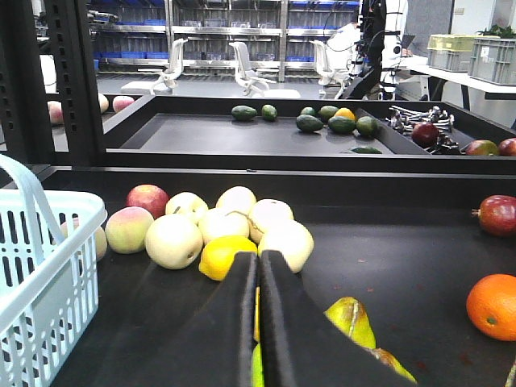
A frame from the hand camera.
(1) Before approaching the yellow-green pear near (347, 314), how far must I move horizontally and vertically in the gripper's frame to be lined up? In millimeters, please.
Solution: 95 mm to the right, 203 mm down
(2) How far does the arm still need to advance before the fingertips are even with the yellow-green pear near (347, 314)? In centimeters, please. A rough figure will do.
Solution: 23 cm
